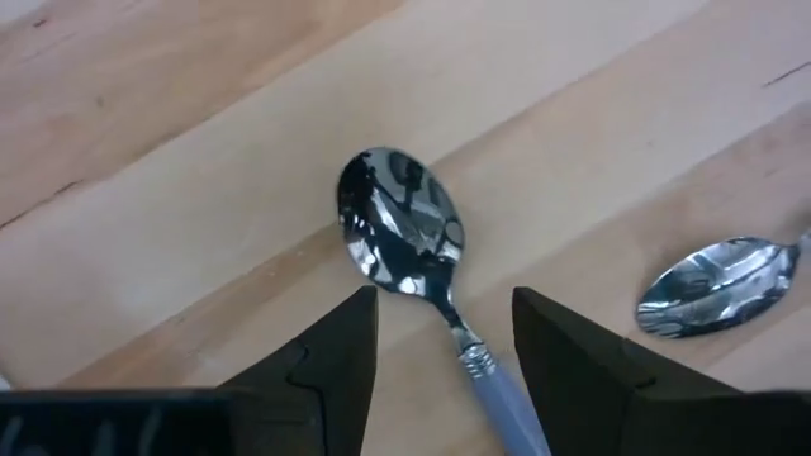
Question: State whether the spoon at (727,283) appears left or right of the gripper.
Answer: Right

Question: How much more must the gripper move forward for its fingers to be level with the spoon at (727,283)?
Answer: About 3.1 centimetres

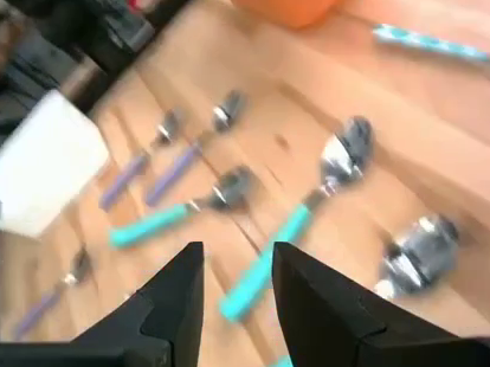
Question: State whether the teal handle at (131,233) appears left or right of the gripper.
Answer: Left

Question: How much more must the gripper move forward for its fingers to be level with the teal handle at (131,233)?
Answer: About 29.1 centimetres

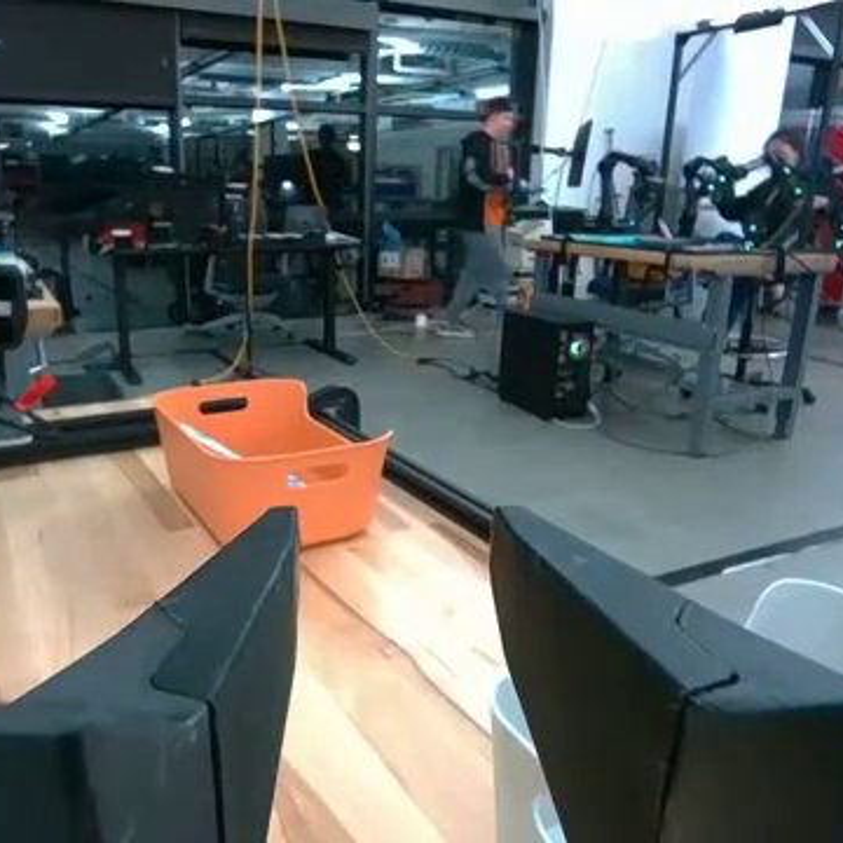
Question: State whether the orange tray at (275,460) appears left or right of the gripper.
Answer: Left

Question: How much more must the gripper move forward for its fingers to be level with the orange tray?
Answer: About 36.8 centimetres

